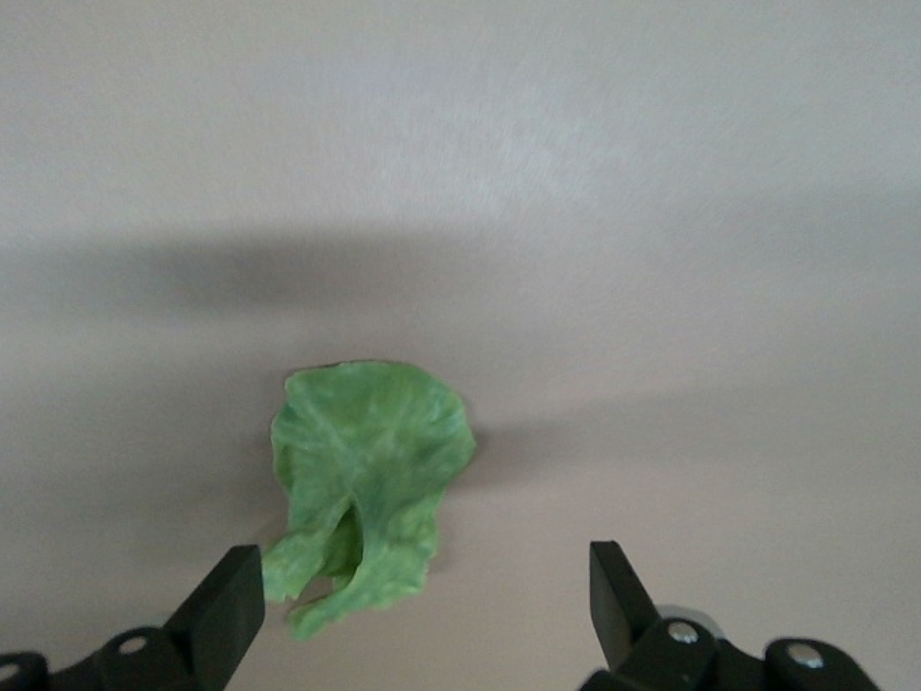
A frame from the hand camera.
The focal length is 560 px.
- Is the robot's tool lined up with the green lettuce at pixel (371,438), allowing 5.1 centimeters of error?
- Yes.
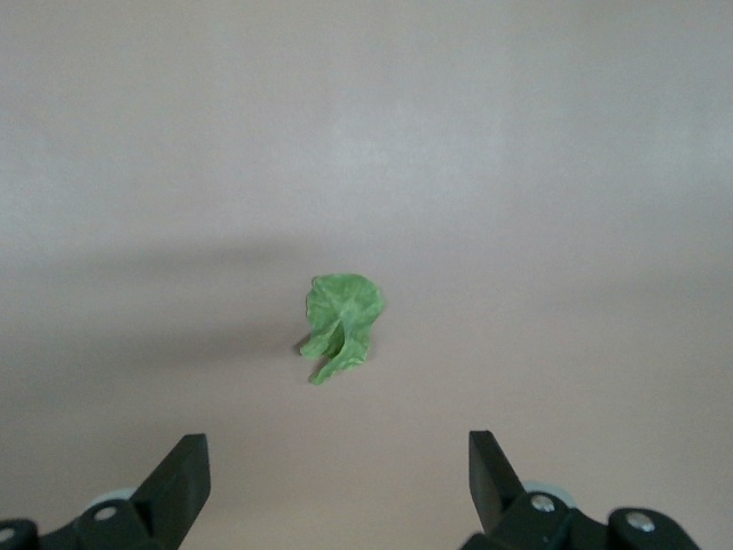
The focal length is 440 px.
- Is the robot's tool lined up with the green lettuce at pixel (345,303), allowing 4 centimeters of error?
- Yes.
